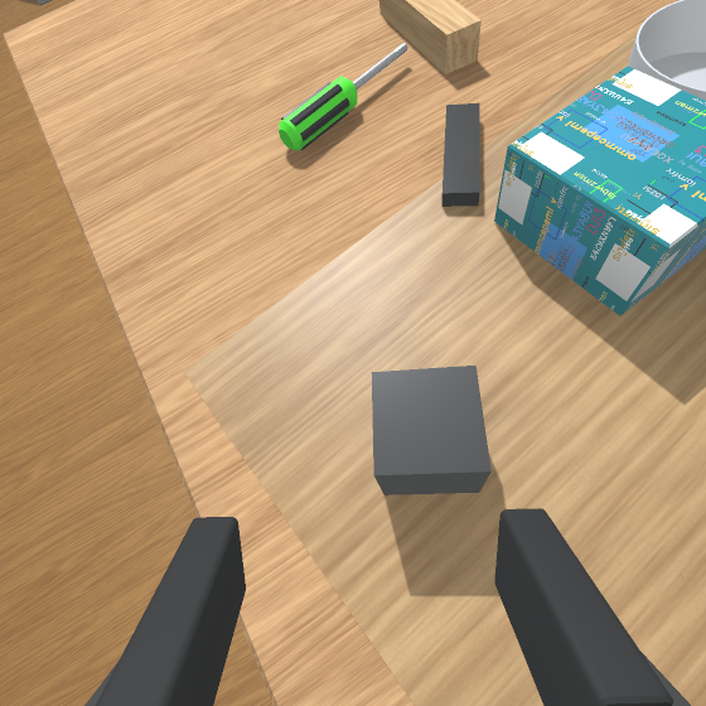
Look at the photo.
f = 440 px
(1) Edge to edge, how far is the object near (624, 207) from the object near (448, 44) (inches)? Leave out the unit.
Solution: 4.0
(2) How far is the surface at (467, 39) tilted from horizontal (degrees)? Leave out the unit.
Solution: 90
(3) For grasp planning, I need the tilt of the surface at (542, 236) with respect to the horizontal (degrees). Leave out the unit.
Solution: 90
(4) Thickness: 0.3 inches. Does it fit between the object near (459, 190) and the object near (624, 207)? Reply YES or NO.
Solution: YES
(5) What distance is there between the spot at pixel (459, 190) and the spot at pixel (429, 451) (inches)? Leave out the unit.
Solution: 5.2
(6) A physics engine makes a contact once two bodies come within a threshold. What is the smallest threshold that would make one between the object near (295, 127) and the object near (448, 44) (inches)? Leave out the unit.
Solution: 0.5
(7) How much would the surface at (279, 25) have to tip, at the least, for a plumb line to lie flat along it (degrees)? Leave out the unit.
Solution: 90
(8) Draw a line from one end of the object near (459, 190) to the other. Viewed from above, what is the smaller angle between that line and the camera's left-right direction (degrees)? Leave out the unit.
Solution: 83
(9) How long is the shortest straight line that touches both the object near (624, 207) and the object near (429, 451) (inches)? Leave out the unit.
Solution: 2.7
